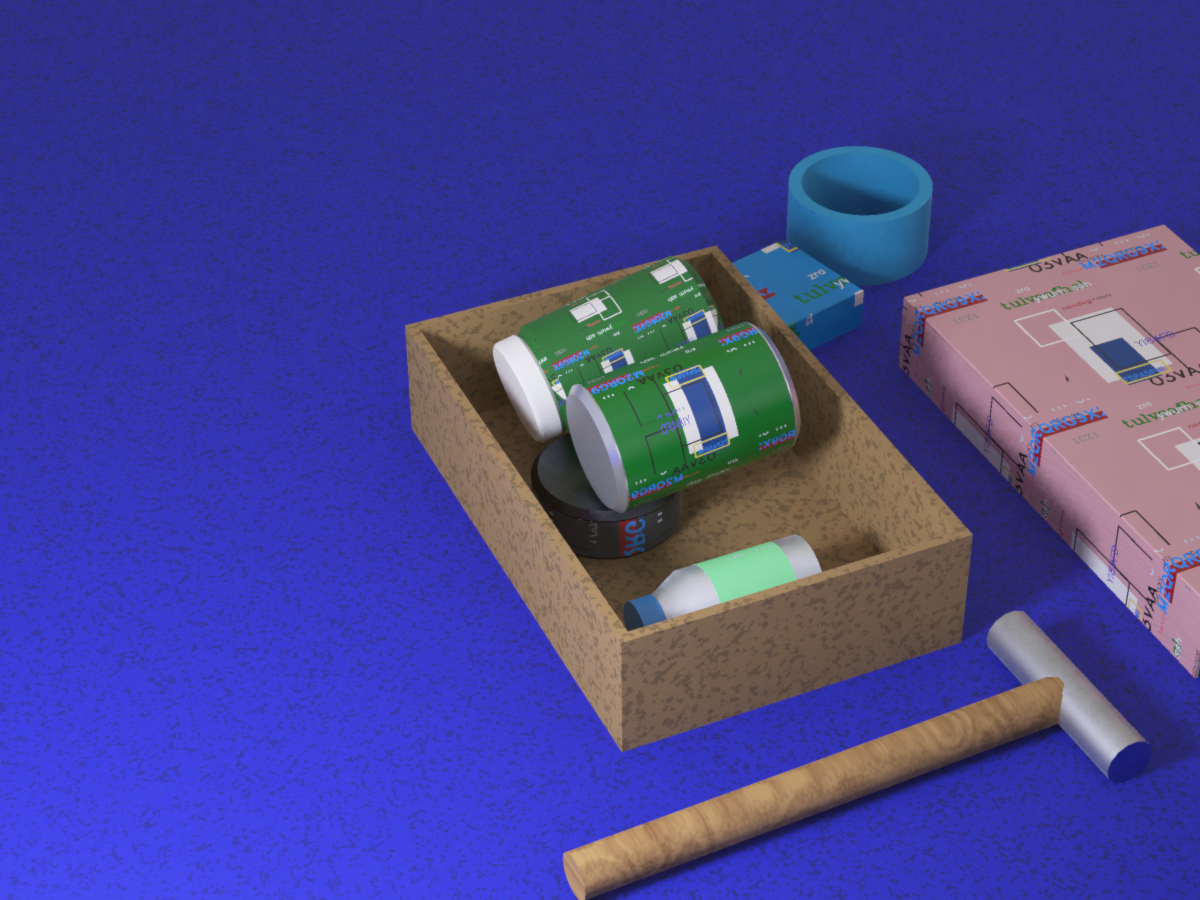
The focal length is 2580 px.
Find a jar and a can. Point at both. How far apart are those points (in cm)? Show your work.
Jar: pixel (601, 339), depth: about 145.0 cm
Can: pixel (683, 416), depth: about 136.9 cm
Gap across the image: about 6.2 cm
Depth gap = 145.0 - 136.9 = 8.1 cm
Straight-line distance = sqrt(gap across the image^2 + depth gap^2) = sqrt(6.2^2 + 8.1^2) = 10.2 cm
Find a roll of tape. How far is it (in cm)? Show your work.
Location: (861, 192)
Edge pixels: (787, 210), (929, 221)
Apparent size = sqrt((929 - 787)^2 + (221 - 210)^2) = 142 px
Real size: about 9.0 cm
Depth = focal length * real size / apparent size = 2580 * 9.0 / 142 = 163.5 cm
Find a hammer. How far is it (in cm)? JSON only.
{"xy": [880, 764], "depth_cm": 127.7}
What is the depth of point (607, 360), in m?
1.450
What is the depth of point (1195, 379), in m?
1.480
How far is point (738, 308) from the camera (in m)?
1.529
